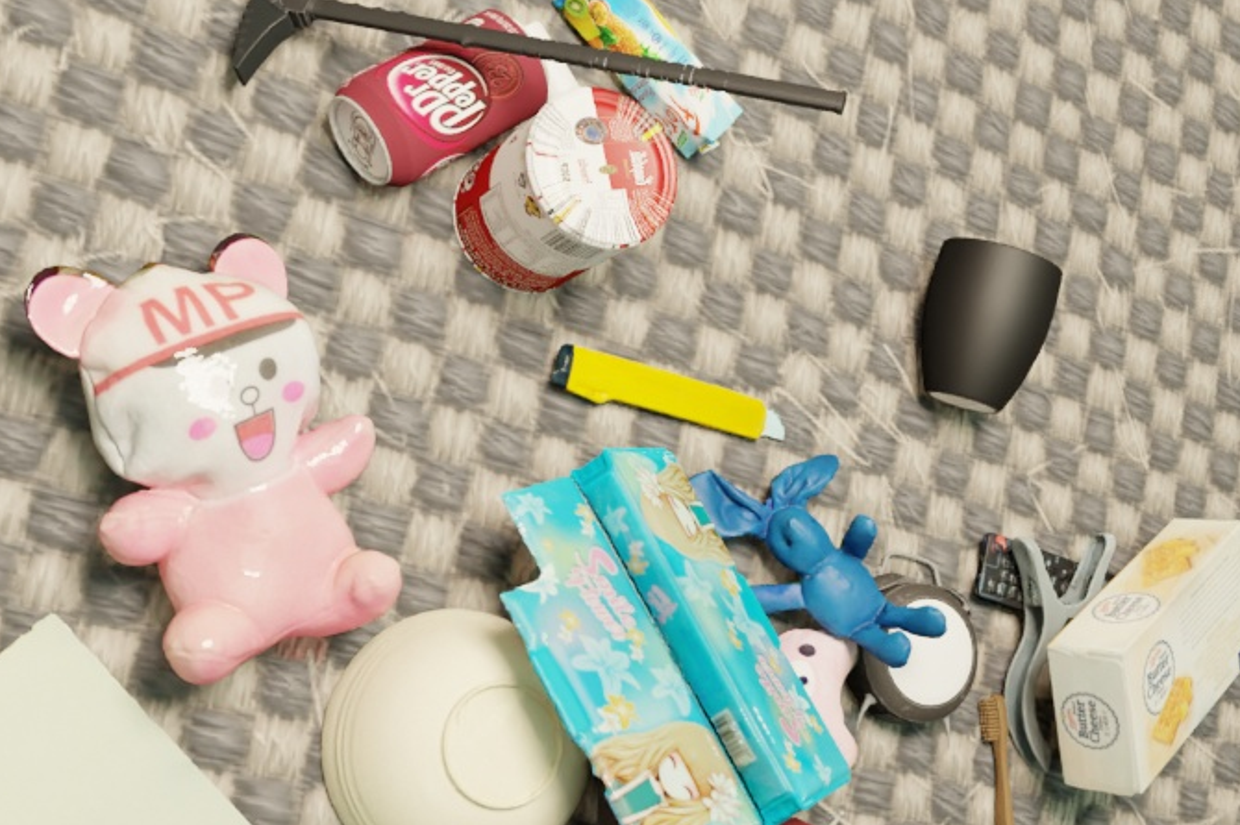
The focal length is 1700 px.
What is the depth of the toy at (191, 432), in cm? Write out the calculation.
Endpoints: (75, 267), (211, 684)
True size ≈ 22.0 cm
Size in the image = sqrt((211 - 75)^2 + (684 - 267)^2) = 439 px
Distance = focal length * true size / size in the image = 1700 * 22.0 / 439 = 85.2 cm
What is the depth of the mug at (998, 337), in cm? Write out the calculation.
Endpoints: (1007, 244), (957, 407)
True size ≈ 11.4 cm
Size in the image = sqrt((1007 - 957)^2 + (407 - 244)^2) = 170 px
Distance = focal length * true size / size in the image = 1700 * 11.4 / 170 = 114.0 cm
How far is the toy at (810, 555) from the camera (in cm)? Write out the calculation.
Endpoints: (691, 479), (942, 635)
True size ≈ 18.0 cm
Size in the image = sqrt((942 - 691)^2 + (635 - 479)^2) = 296 px
Distance = focal length * true size / size in the image = 1700 * 18.0 / 296 = 103.4 cm
